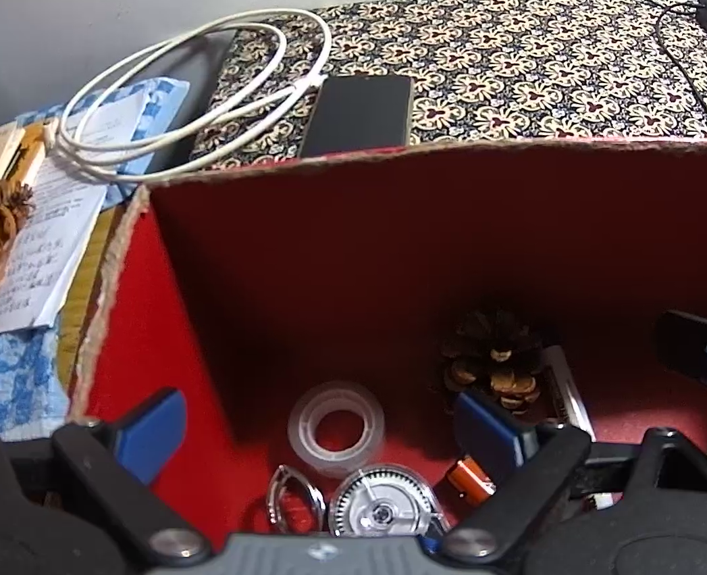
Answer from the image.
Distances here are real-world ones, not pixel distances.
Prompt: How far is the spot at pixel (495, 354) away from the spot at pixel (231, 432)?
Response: Best guess: 121 mm.

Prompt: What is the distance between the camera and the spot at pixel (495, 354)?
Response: Depth: 191 mm.

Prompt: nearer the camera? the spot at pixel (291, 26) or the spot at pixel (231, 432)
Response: The spot at pixel (231, 432) is the nearer one.

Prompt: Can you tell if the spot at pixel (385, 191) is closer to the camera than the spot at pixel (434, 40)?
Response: Yes.

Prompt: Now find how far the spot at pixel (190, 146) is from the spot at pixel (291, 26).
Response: About 182 mm apart.

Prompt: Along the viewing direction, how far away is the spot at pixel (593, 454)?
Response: Roughly 88 mm.

